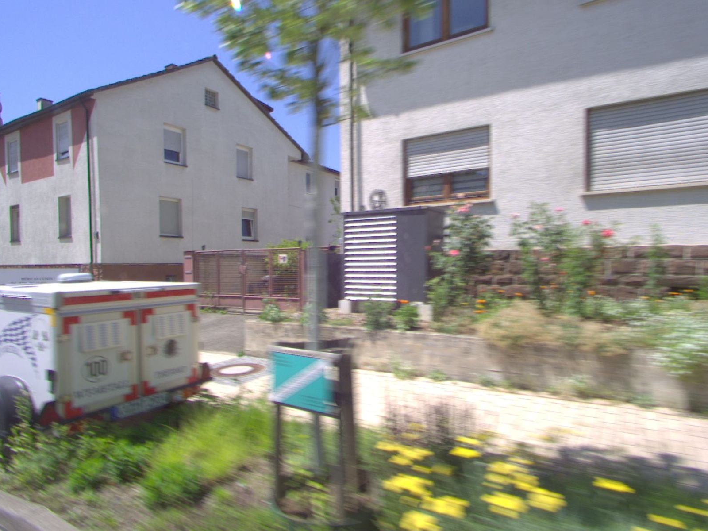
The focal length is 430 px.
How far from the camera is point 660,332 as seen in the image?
4.18 meters

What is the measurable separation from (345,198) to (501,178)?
133 inches

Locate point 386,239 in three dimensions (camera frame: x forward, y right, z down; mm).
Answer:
(6850, 516, -397)

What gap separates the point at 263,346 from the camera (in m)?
6.93

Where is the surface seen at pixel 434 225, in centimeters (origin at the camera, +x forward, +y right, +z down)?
(668, 125, -59)

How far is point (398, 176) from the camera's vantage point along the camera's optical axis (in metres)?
8.75

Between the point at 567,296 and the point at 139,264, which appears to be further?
the point at 139,264

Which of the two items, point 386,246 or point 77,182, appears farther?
point 77,182

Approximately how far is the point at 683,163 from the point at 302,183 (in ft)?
66.2

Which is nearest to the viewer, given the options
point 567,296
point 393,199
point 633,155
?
point 567,296

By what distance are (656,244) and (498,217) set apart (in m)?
2.42

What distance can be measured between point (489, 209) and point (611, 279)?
2.29 metres

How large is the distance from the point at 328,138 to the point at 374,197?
6651 mm

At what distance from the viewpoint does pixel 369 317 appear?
5.98 m

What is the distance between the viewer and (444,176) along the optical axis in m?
8.34

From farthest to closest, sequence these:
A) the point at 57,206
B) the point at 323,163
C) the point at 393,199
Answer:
the point at 57,206, the point at 393,199, the point at 323,163

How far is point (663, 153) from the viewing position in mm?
6373

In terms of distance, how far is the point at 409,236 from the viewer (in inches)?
260

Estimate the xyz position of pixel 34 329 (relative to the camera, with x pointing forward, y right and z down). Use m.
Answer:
(3.41, -2.43, 0.47)

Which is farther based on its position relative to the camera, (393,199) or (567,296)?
(393,199)

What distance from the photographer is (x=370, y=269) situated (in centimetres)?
702

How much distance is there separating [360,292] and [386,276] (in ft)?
2.89

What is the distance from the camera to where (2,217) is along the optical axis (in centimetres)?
1968
